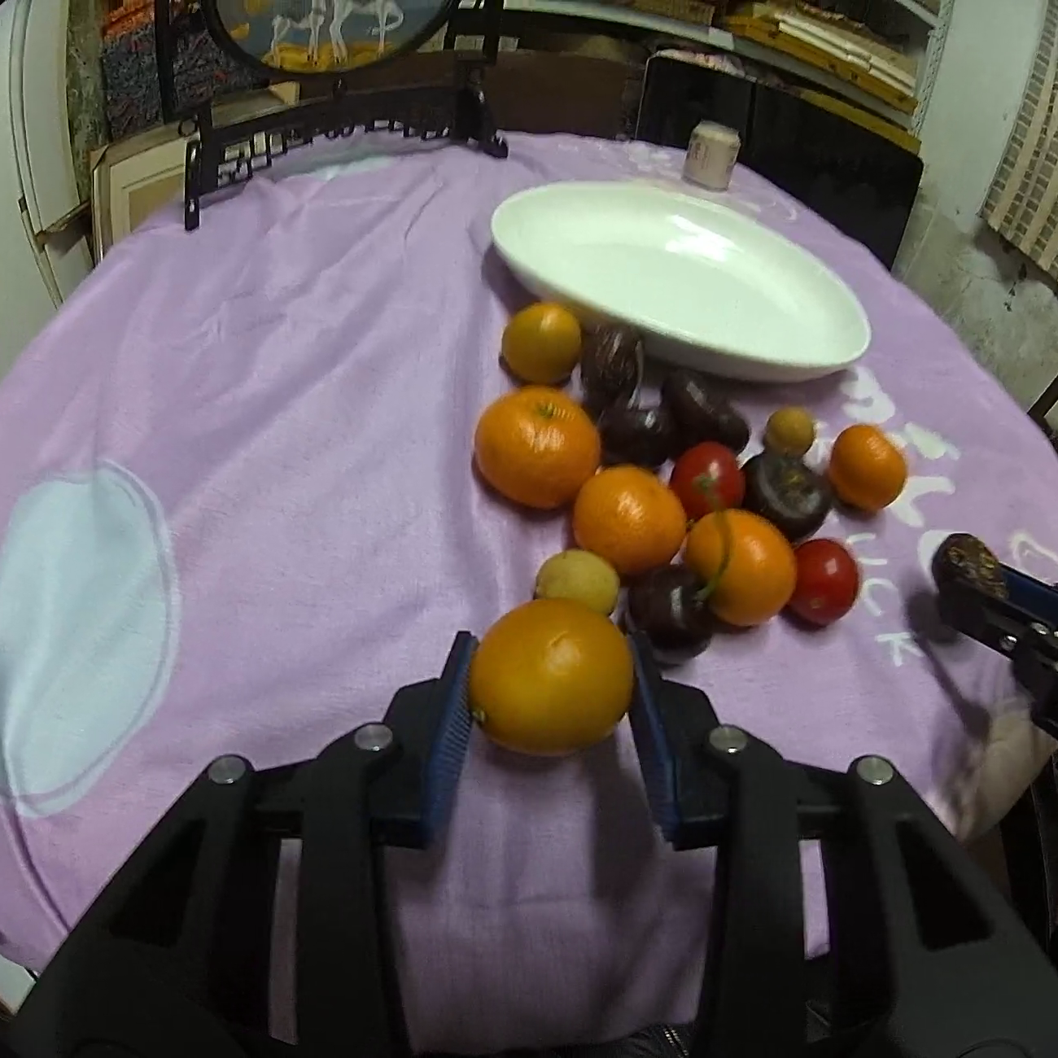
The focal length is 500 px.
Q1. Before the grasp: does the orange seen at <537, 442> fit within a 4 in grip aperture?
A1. Yes

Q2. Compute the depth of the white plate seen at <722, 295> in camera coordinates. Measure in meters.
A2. Roughly 0.304 m.

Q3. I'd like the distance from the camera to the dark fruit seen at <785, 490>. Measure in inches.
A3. Close to 7.1 in.

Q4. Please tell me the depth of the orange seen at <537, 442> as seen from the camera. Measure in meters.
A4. It's 0.164 m away.

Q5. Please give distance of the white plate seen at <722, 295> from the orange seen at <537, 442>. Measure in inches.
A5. About 8.9 in.

